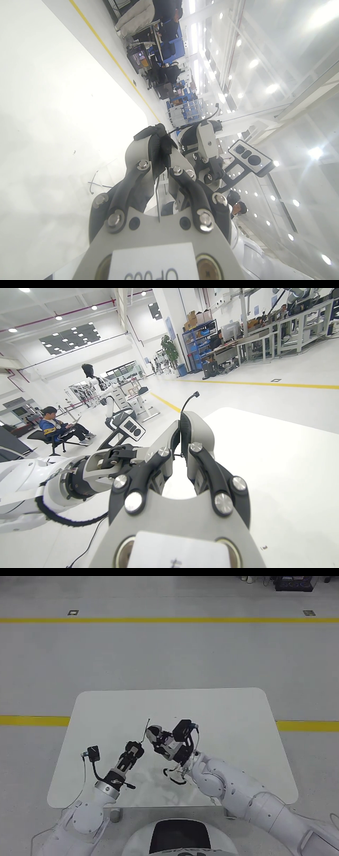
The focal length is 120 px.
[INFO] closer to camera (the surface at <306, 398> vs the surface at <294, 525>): the surface at <294, 525>
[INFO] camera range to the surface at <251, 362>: 3.61 meters
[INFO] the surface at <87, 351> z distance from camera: 5.51 meters
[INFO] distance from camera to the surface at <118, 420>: 0.25 meters
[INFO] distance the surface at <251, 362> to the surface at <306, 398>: 2.57 meters
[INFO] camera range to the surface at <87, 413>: 4.97 meters
